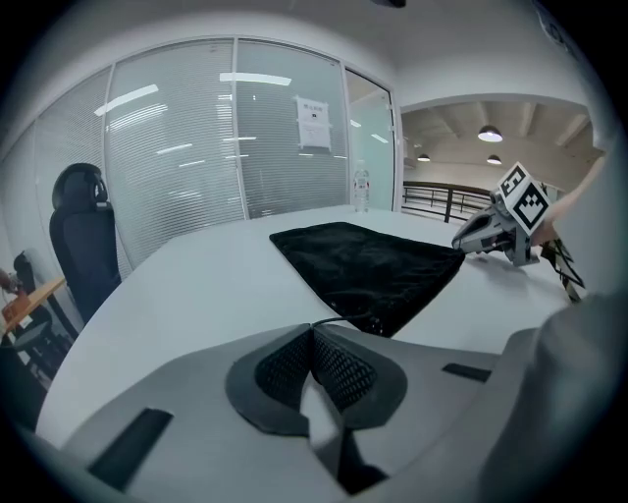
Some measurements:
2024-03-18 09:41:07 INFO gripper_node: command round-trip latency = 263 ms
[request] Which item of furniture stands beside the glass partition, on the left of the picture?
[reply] An office chair
[request] Please report how much more distance separates the camera from point (399, 187) than from point (231, 173). Use mm. Digits only.
[reply] 903
[request] From the camera, how far is point (351, 141) in mm? Digits only.
[reply] 1342
[request] how far away is point (367, 187) from the bag seen at (368, 264)
Use mm. Digits only.
[reply] 494
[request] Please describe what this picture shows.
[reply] A wide-angle view from a gripper shows a table with dark fabric lying on it, a second gripper bearing square printed markers on the right, and a glass-walled office space behind.
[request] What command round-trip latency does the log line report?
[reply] 263 ms
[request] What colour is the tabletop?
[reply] The tabletop is white.
